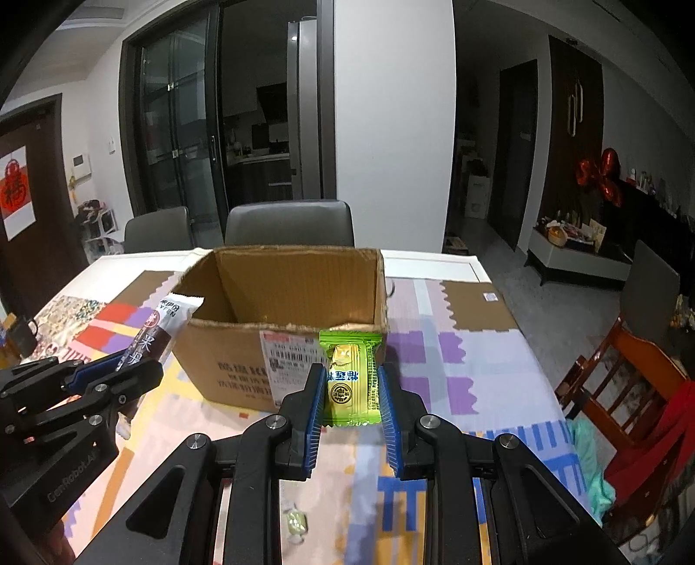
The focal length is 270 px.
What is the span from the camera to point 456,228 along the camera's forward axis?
2869 millimetres

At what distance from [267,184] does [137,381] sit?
3.573 meters

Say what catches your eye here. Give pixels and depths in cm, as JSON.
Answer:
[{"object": "wrapped sweet", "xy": [295, 524], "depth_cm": 18.6}, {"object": "green candy", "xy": [351, 383], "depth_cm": 11.5}]

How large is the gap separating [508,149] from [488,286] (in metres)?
2.990

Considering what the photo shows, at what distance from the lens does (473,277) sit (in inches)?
22.42

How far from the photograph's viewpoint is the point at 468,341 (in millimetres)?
402

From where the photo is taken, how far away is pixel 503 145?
2.471 metres

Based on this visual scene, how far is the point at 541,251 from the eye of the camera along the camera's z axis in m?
1.860

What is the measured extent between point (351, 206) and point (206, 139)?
41.28 inches

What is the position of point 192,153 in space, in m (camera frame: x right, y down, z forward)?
(-1.041, -0.952, 1.336)

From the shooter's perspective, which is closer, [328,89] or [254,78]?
[328,89]

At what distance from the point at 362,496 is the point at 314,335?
0.582 ft

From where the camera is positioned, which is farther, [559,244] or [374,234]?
[559,244]

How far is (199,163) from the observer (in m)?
1.379

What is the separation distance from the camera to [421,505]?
0.206 metres

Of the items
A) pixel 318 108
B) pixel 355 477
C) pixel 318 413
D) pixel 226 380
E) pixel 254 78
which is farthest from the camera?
pixel 254 78

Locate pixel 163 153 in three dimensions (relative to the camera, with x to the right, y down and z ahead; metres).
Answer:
(-1.304, -1.014, 1.312)

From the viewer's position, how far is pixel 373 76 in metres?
0.953
